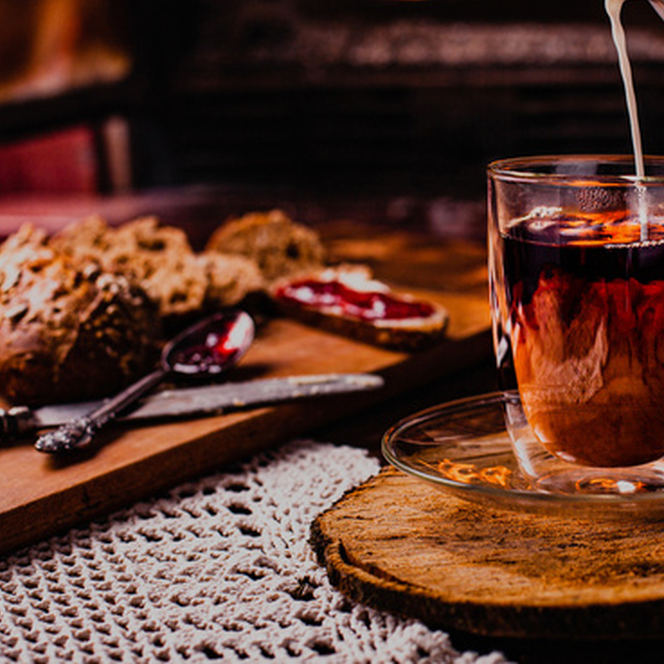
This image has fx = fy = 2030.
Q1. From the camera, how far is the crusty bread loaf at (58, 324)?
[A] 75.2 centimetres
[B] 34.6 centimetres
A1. A

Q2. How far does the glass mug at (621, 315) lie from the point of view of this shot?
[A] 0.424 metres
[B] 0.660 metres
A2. B

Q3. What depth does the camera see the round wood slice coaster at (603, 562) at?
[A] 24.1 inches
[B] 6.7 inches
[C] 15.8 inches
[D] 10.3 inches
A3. A

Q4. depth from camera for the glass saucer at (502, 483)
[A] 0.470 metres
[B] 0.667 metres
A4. B

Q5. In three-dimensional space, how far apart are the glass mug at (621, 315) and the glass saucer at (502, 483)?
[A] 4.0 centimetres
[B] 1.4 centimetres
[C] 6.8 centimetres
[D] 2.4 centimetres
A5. C

